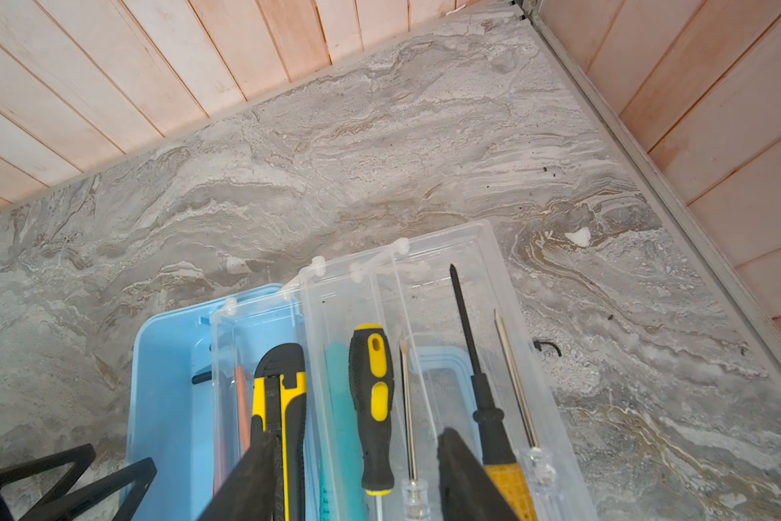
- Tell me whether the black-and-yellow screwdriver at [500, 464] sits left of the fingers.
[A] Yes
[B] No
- [B]
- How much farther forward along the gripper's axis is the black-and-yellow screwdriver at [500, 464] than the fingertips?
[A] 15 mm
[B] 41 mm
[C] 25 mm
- [B]
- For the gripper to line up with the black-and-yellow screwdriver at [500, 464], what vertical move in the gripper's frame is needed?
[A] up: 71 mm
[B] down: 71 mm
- [B]
